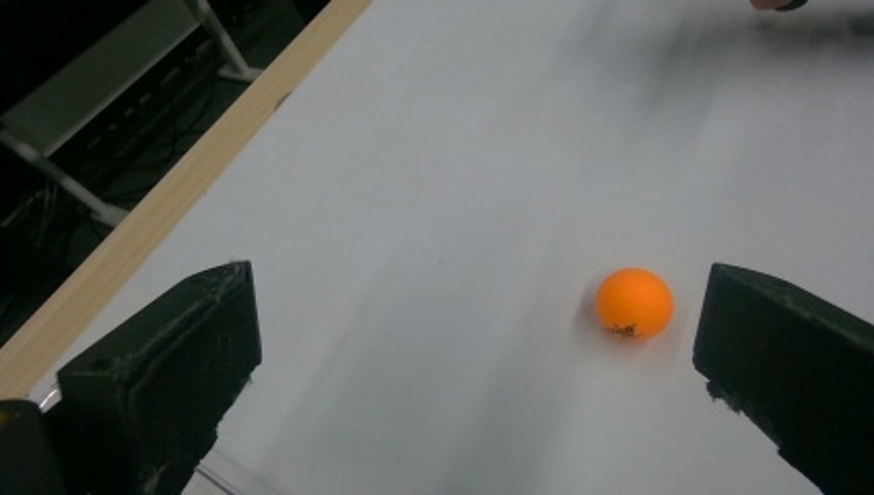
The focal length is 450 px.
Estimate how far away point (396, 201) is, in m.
0.36
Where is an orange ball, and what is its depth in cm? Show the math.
Location: (631, 300)
Edge pixels: (634, 269), (634, 337)
Size in the image = 337 - 269 = 68 px
True size ≈ 3.6 cm
Depth = focal length * true size / size in the image = 450 * 3.6 / 68 = 23.8 cm
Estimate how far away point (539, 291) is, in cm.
28.9
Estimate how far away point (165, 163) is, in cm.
163.2
